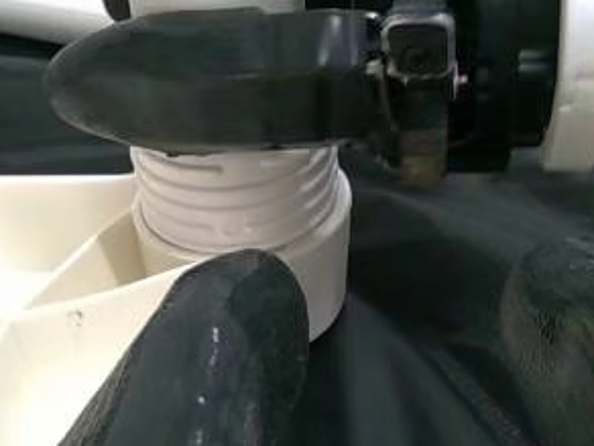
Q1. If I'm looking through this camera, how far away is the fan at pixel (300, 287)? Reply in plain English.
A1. I can't see the fan here.

Q2. Let me know the depth of the threaded collar at pixel (234, 194). Reply in plain English.
A2. 0.166 m from the camera.

